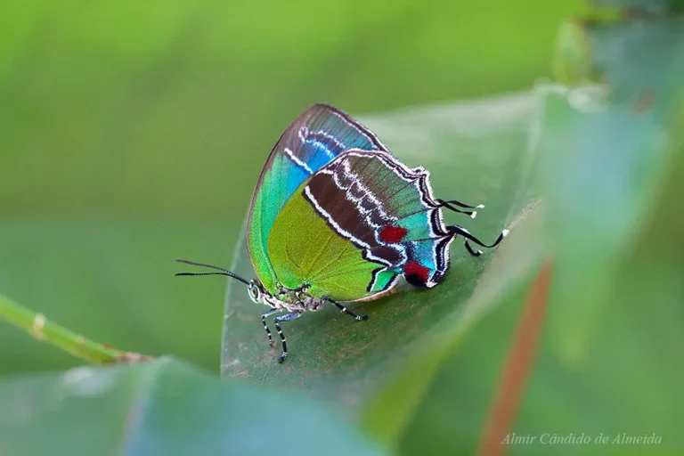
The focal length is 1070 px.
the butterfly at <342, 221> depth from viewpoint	100 mm
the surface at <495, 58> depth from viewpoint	143 mm
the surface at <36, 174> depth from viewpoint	139 mm
